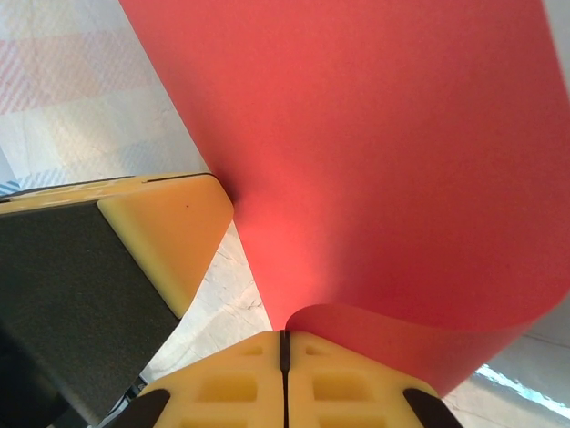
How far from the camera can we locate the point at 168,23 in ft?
0.343

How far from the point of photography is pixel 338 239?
0.092 metres

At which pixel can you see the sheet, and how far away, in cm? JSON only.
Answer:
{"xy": [375, 159], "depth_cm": 7.5}

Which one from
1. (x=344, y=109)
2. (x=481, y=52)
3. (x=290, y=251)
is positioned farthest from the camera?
(x=290, y=251)

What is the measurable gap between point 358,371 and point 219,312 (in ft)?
0.362

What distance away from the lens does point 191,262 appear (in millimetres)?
96

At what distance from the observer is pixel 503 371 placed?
0.076 meters

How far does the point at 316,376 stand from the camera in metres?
0.068

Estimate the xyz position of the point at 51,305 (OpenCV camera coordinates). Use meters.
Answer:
(-0.053, 0.021, 0.080)

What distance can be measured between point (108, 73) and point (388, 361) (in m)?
0.149

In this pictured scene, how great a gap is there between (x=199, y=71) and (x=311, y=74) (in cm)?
4.2

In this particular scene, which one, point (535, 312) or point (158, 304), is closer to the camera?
point (535, 312)

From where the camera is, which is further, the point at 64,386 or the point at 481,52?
the point at 64,386

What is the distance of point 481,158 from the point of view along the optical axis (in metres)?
0.061

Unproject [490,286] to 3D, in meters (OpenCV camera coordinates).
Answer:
(0.040, 0.014, 0.069)

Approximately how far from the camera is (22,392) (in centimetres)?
8.9

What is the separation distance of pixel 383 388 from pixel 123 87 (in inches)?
5.57

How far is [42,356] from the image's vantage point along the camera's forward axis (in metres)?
0.080
